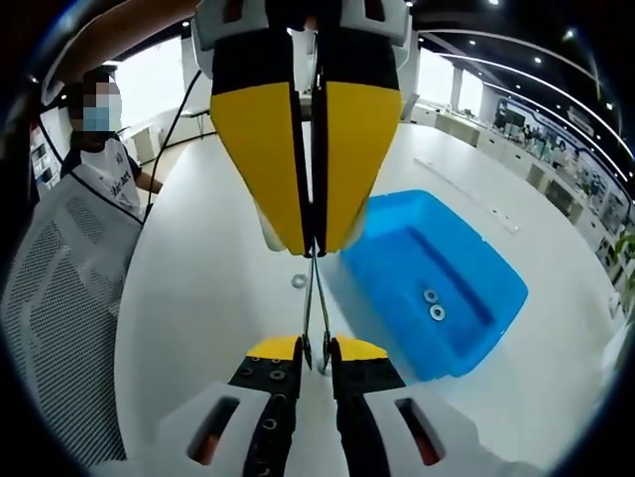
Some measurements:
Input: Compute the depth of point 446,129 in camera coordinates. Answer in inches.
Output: Its depth is about 90.7in.
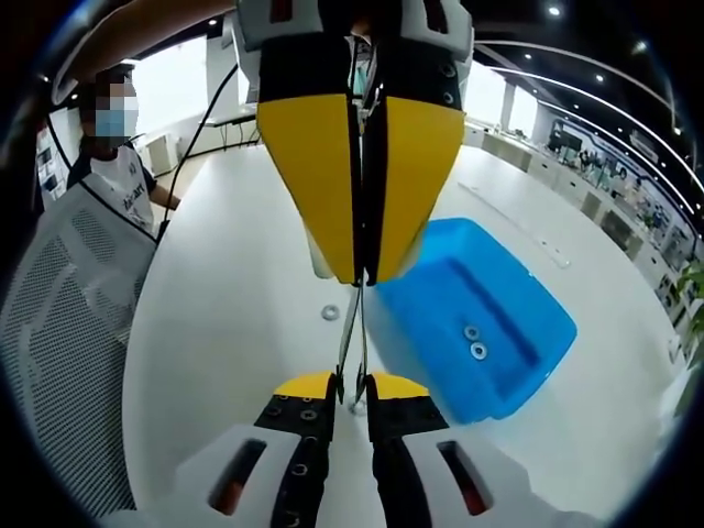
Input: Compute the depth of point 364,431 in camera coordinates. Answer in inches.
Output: Its depth is about 4.8in.
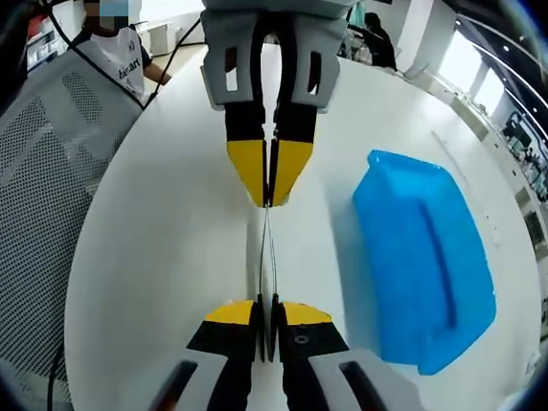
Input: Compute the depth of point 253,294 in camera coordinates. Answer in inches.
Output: Its depth is about 4.9in.
